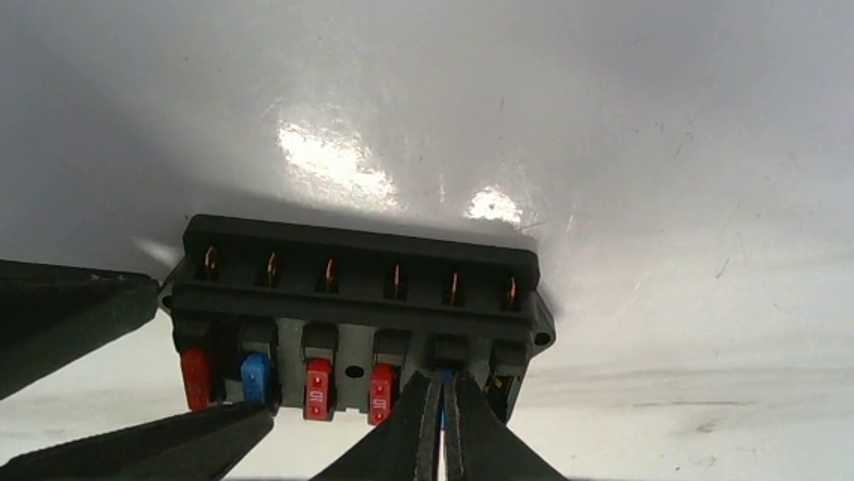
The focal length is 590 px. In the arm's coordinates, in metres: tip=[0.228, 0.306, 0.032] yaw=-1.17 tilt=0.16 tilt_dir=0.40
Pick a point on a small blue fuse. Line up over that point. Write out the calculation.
Small blue fuse: at (256, 366)
Spot straight below the gripper: (433, 294)
Gap right in the image ~ -0.042 m
Gap up in the image ~ 0.008 m (measured parallel to the ground, though from here the point appears below the landing spot)
Image right, in the arm's axes = (cos(yaw), sin(yaw)) = (cos(-1.17), sin(-1.17)) = (0.390, -0.921)
Image up, in the arm's axes = (-sin(yaw), cos(yaw)) = (0.921, 0.390)
Move = gap right * image right + gap up * image up = -0.042 * (0.390, -0.921) + 0.008 * (0.921, 0.390) = (-0.009, 0.042) m
New position = tip + move = (0.228, 0.306) + (-0.009, 0.042) = (0.219, 0.348) m
Length of the move = sqrt((-0.009)**2 + 0.042**2) = 0.043 m
Lined up to begin with (within 0.02 m)? 0.043 >= 0.02, so no
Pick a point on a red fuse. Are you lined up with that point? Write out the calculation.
Red fuse: at (319, 366)
Spot straight below the gripper: (433, 294)
Gap right in the image ~ -0.027 m
Gap up in the image ~ 0.006 m (measured parallel to the ground, though from here the point appears below the landing spot)
Image right, in the arm's axes = (cos(yaw), sin(yaw)) = (cos(-1.17), sin(-1.17)) = (0.390, -0.921)
Image up, in the arm's axes = (-sin(yaw), cos(yaw)) = (0.921, 0.390)
Move = gap right * image right + gap up * image up = -0.027 * (0.390, -0.921) + 0.006 * (0.921, 0.390) = (-0.005, 0.027) m
New position = tip + move = (0.228, 0.306) + (-0.005, 0.027) = (0.223, 0.333) m
Length of the move = sqrt((-0.005)**2 + 0.027**2) = 0.027 m
Lined up (within 0.02 m)? 0.027 >= 0.02, so no
